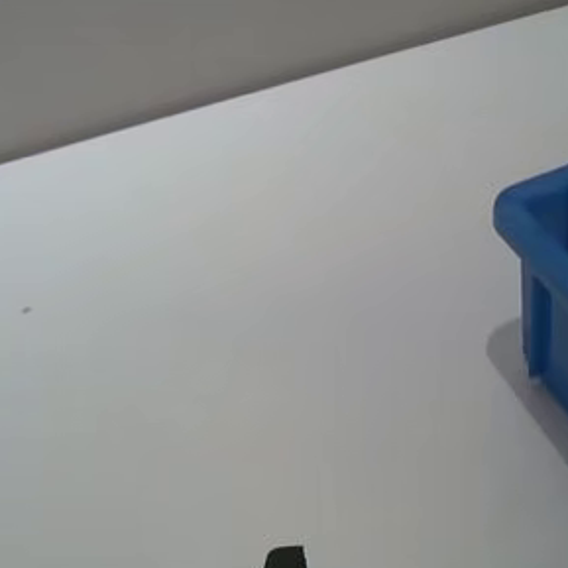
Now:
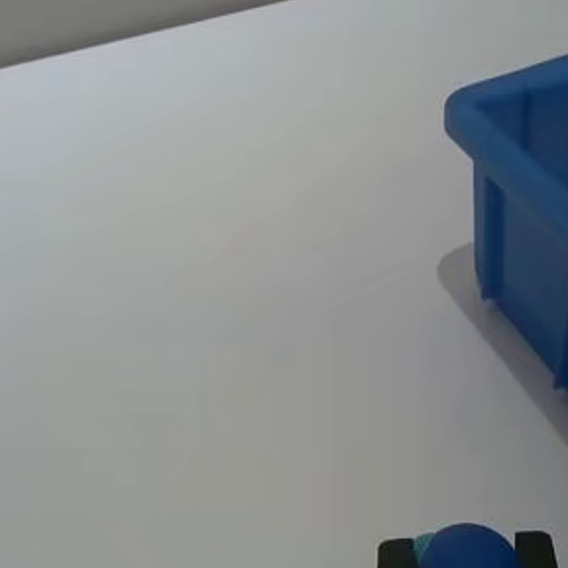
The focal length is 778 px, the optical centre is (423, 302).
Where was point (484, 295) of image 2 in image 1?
[531, 373]
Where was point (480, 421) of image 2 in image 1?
[527, 497]
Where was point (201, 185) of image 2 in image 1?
[262, 259]
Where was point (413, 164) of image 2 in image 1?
[462, 236]
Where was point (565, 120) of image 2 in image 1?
out of view
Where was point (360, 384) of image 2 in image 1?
[413, 459]
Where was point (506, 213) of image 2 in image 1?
[551, 303]
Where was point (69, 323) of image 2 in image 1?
[144, 398]
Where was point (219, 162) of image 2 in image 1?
[278, 235]
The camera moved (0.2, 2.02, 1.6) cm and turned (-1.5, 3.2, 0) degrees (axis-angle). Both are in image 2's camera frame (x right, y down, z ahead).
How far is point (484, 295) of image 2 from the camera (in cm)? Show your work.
In image 1: (531, 373)
Lens distortion: small
Without the rotation = (531, 373) rotated by (1.5, -3.2, 0) degrees = (487, 352)
Parallax in y = 352 − 295 = 57 px
Pixels from centre = 352 − 302 = 50 px
Depth = (focal length × move down − pixels from centre × move ahead) / parallax = (778 × 2.02 − 50 × 1.6) / 57 = (1571.56 − 80) / 57 = 1491.56 / 57 = 26.2 cm
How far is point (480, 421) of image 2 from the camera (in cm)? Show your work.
In image 1: (527, 497)
Lens distortion: small
Without the rotation = (527, 497) rotated by (1.5, -3.2, 0) degrees = (483, 474)
Parallax in y = 474 − 421 = 53 px
Pixels from centre = 474 − 302 = 172 px
Depth = (focal length × move down − pixels from centre × move ahead) / parallax = (778 × 2.02 − 172 × 1.6) / 53 = (1571.56 − 275.2) / 53 = 1296.36 / 53 = 24.5 cm
